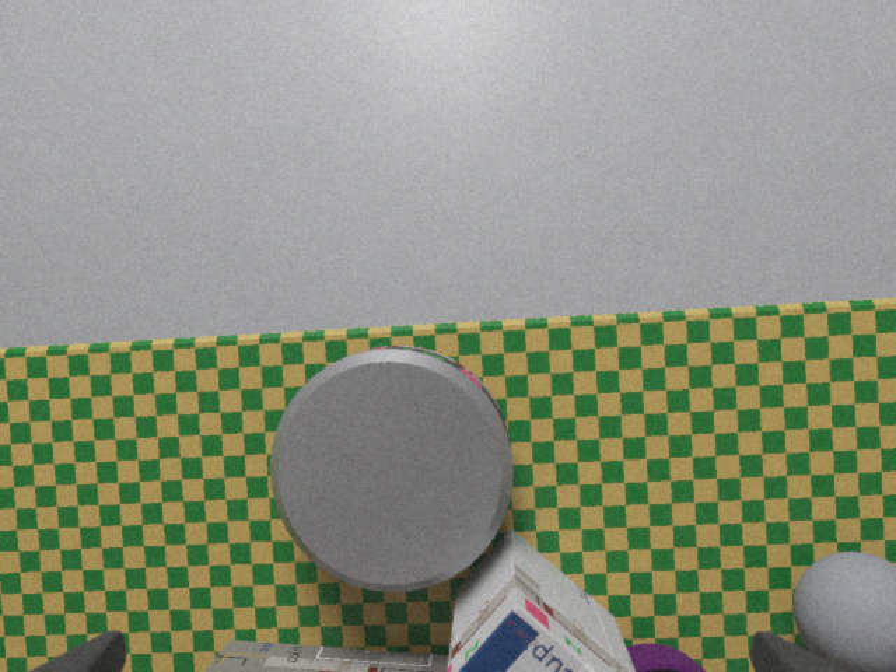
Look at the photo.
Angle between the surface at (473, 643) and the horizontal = 89°
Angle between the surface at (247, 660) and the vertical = 0°
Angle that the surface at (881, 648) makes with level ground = 11°
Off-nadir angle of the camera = 4°
